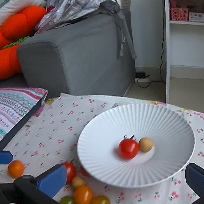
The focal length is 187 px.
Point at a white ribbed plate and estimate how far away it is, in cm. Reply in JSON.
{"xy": [102, 126], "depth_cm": 38.6}
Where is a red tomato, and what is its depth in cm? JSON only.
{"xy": [129, 148], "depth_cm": 33.1}
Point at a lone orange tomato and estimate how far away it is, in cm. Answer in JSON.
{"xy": [16, 168], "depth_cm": 32.2}
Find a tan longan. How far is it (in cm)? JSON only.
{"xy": [145, 144], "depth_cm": 34.3}
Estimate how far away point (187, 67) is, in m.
1.293
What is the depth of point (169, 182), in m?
0.301
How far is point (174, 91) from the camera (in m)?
1.207
